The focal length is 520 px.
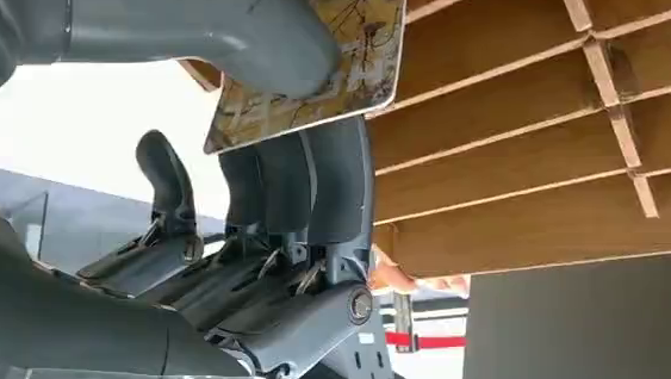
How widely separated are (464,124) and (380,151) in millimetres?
32

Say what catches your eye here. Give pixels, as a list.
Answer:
- patterned card [347, 17]

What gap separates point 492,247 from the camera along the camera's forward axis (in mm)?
200

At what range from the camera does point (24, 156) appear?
420 millimetres

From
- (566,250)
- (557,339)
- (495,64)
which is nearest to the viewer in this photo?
(495,64)

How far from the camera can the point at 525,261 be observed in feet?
0.63

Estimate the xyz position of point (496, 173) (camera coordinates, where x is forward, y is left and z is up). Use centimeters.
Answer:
(17.8, -5.5, 0.5)

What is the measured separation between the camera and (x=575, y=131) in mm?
166

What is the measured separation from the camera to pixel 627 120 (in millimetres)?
143

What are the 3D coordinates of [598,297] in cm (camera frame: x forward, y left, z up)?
(25.9, -13.2, -5.4)

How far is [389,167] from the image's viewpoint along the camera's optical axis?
0.588ft

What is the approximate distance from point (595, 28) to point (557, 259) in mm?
93

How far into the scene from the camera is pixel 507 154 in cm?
17.7

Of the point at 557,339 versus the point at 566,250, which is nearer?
the point at 566,250

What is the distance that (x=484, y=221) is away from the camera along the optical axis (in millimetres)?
205

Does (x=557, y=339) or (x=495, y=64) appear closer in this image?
(x=495, y=64)

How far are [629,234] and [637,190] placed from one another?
0.02m

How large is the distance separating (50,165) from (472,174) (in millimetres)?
387
